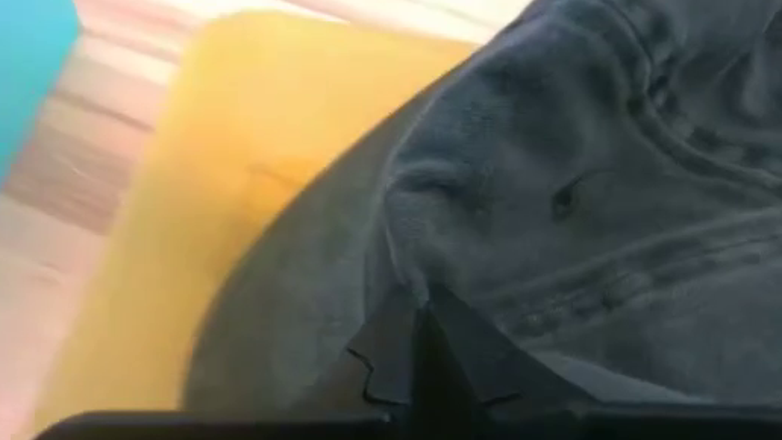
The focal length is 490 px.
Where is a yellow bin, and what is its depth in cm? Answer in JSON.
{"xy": [193, 252], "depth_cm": 19.4}
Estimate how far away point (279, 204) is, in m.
0.21
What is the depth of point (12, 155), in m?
0.21
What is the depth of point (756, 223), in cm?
21.1
